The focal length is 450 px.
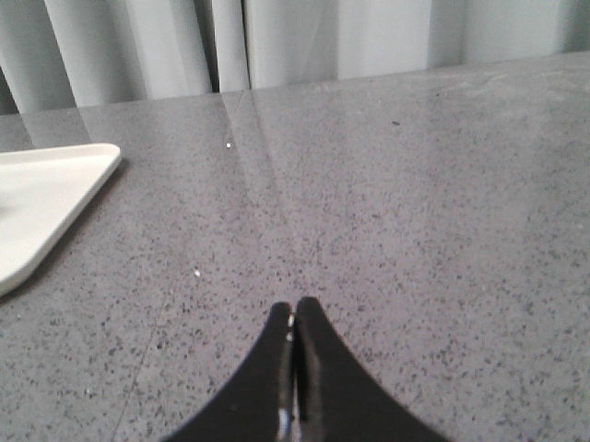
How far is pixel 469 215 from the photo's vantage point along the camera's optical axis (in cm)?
28.3

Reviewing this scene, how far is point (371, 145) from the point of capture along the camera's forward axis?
397mm

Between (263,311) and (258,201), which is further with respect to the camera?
(258,201)

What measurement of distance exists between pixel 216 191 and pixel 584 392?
260 millimetres

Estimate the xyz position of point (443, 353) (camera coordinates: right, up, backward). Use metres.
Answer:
(0.064, -0.061, -0.194)

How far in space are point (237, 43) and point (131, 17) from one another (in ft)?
0.456

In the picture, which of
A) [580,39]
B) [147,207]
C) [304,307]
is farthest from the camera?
[580,39]

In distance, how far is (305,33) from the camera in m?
0.597

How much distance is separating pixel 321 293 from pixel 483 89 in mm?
367

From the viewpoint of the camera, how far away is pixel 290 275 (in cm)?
25.0

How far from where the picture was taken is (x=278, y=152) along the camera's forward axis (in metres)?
0.408

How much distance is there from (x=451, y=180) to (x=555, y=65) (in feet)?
1.094

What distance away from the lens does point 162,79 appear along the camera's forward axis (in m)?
0.610

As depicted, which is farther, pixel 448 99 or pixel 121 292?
pixel 448 99

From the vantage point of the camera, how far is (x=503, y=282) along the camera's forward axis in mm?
228

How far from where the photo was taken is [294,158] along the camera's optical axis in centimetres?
39.2

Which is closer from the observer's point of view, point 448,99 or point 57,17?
point 448,99

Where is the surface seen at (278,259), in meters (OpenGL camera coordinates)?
(-0.008, -0.029, -0.265)

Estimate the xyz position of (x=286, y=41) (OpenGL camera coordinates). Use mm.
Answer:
(-8, 218, -588)

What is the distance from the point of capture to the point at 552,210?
10.95 inches

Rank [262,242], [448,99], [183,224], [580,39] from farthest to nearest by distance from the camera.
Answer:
[580,39] > [448,99] > [183,224] > [262,242]

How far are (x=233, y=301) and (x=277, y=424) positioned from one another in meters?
0.176
